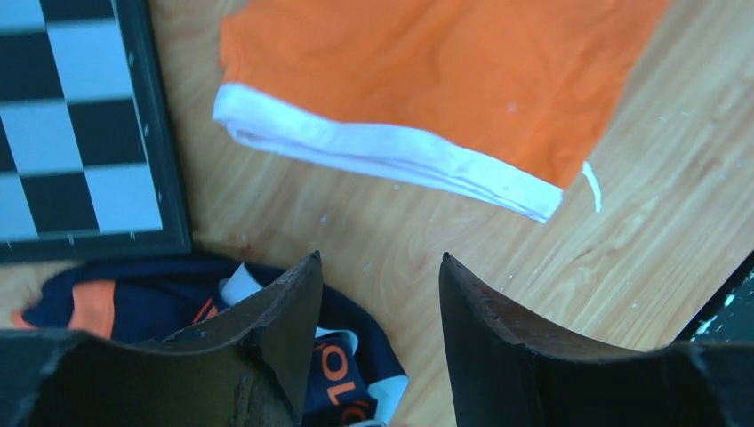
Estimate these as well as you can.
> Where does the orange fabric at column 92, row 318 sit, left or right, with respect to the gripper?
Confirmed: left.
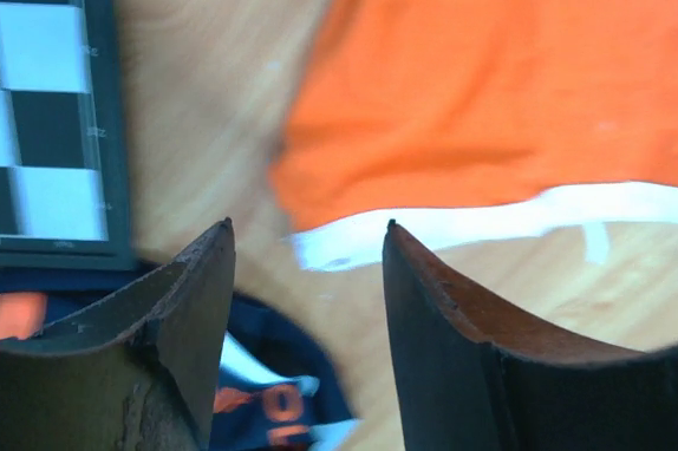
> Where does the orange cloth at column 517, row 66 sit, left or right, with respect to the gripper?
Confirmed: right.
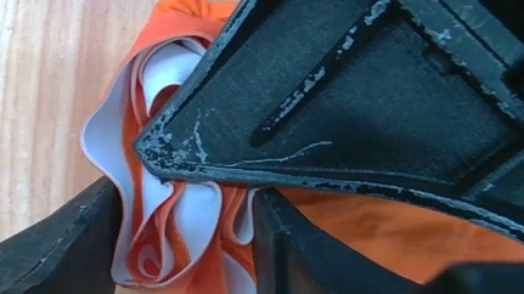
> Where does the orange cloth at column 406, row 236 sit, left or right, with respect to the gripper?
Confirmed: right.
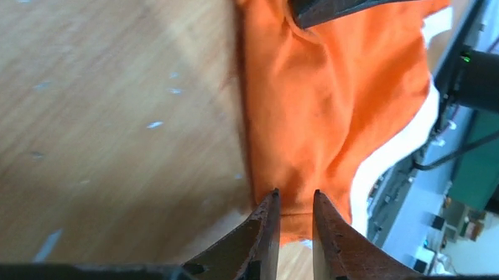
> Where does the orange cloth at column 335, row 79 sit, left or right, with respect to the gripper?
Confirmed: right.
